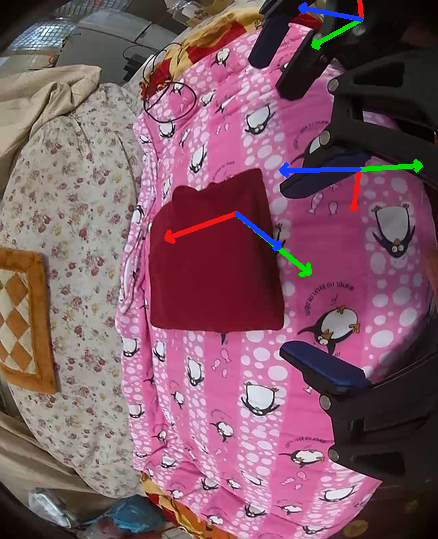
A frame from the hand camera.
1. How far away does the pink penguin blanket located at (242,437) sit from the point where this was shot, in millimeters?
233 millimeters
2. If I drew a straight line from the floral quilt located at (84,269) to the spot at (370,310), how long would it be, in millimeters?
584 millimeters
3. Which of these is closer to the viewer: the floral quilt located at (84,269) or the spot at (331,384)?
The spot at (331,384)
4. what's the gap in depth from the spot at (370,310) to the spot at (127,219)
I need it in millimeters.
303 millimeters
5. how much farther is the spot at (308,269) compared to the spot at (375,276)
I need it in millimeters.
41 millimeters
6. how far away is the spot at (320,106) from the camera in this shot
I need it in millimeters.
177 millimeters
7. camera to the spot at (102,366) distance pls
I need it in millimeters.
427 millimeters
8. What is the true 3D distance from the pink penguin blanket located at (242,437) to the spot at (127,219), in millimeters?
511 millimeters
